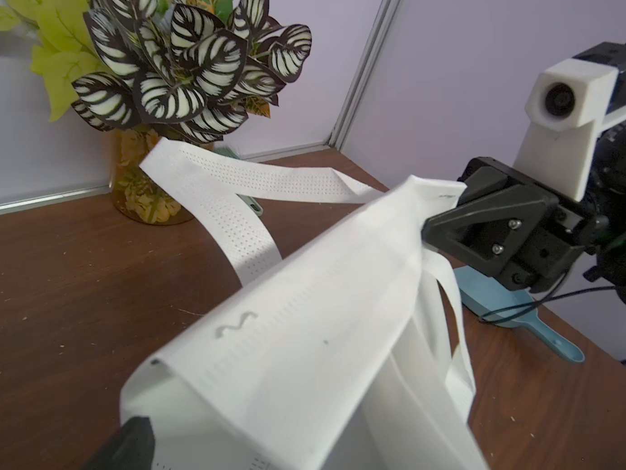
**Question:** Looking down the gripper's axis, how far ahead of the tips is the amber vase? Give it in mm.
**Answer:** Looks like 350 mm.

**Question:** Tell me the sideways offset of the amber vase relative to the end effector. Give it in mm.
**Answer:** Roughly 185 mm to the left.

